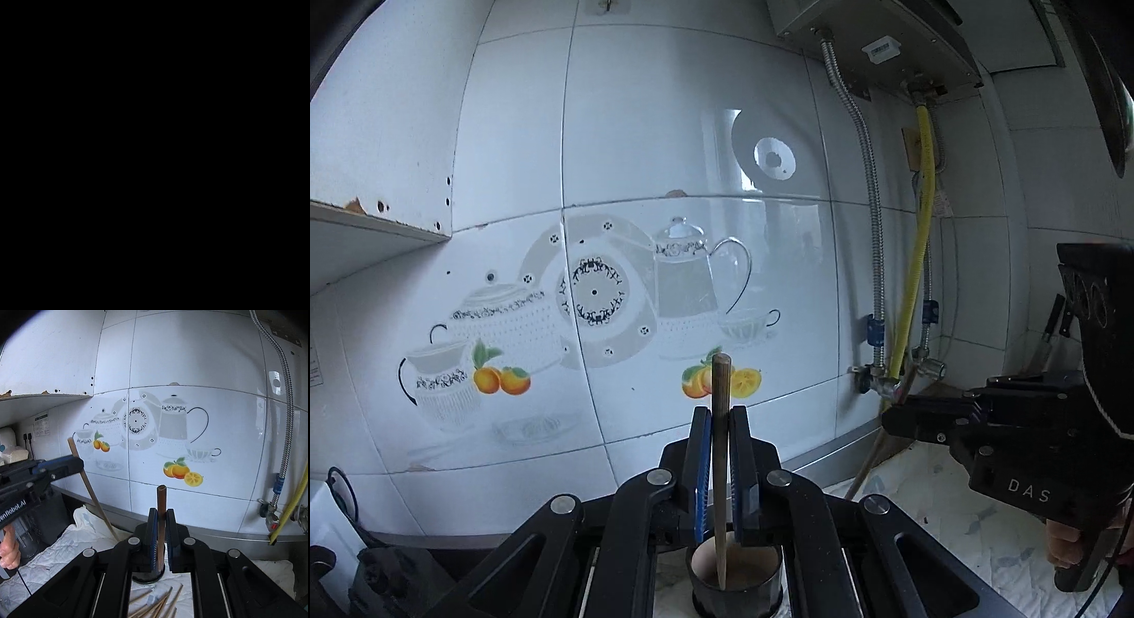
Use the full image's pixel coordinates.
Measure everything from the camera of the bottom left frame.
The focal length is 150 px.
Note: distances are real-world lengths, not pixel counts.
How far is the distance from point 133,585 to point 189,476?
329 mm

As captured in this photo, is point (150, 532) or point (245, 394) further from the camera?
point (245, 394)

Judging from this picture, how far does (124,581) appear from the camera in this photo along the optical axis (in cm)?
4.4

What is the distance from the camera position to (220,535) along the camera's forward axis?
1.081ft

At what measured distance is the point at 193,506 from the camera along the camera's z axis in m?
0.361

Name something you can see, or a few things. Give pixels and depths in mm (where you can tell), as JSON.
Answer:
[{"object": "white quilted cloth", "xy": [53, 556], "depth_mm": 323}, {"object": "darker chopstick", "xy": [161, 519]}, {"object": "dark holder", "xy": [149, 577], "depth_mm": 288}]

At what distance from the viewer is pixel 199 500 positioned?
1.149ft

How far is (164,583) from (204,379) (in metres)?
0.515

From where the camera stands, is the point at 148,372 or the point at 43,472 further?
the point at 148,372

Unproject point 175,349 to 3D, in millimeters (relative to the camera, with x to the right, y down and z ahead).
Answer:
(47, -279, 267)

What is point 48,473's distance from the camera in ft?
0.379

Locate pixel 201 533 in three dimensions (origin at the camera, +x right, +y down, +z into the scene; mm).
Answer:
(128, 187, 348)

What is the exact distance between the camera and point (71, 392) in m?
0.297

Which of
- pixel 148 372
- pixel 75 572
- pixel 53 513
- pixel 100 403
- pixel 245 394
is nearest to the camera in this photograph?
pixel 75 572

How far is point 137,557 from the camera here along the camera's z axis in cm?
6.6

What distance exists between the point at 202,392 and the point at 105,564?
1.086 feet

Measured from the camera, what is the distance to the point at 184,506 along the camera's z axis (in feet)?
1.214

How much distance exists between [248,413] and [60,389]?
435 mm
